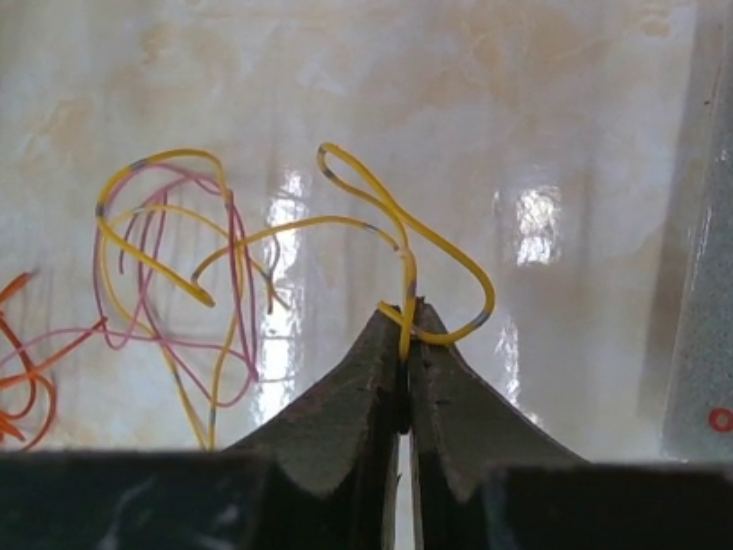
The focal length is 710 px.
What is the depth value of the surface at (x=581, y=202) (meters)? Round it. 0.19 meters or so.
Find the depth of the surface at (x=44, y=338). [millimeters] About 276 millimeters.
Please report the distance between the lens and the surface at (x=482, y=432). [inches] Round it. The depth is 3 inches.
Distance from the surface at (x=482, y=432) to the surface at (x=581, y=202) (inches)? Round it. That's roughly 5 inches.
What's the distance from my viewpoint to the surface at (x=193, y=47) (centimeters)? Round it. 24 centimeters from the camera.
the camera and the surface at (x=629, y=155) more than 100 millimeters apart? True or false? True
